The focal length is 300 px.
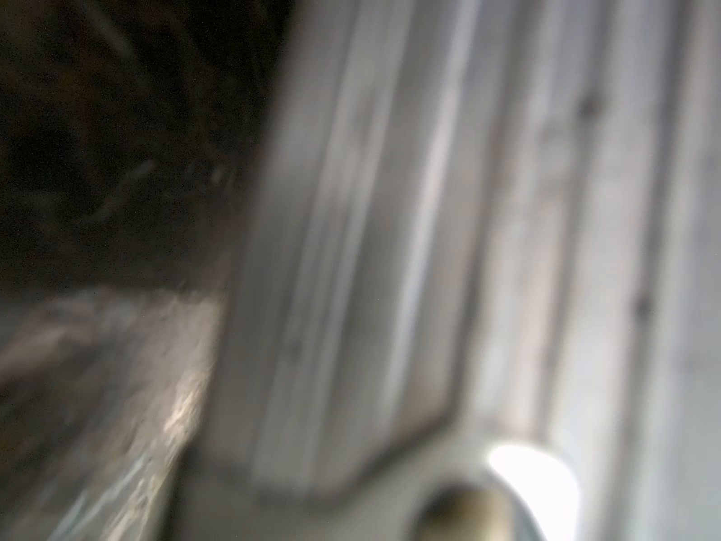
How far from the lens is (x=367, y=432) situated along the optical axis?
6.9 cm

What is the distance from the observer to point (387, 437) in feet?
0.22

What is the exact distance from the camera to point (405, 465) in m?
0.07

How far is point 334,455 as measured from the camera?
71 mm

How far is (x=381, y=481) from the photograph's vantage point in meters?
0.07

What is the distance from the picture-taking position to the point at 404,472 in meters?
0.07

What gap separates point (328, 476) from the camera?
2.85 inches
